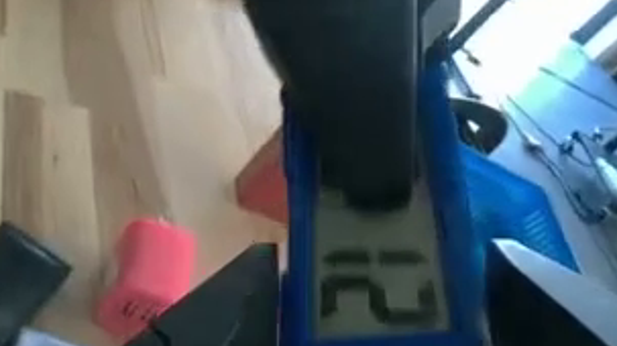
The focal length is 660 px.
- distance camera to point (x=251, y=174) (millimeters): 396
- camera-nearest of point (x=516, y=267) and point (x=569, y=98): point (x=516, y=267)
- point (x=298, y=23) distance from viewpoint (millimeters): 124
- point (x=483, y=64) camera depth (millimeters): 3669
- point (x=558, y=169) depth from viewpoint (millimeters): 3250
- point (x=569, y=98) → point (x=251, y=174) length (millimeters): 3912
- depth of point (x=21, y=231) (millimeters): 301
- line length point (x=516, y=267) to point (x=558, y=169) (millimeters): 3388
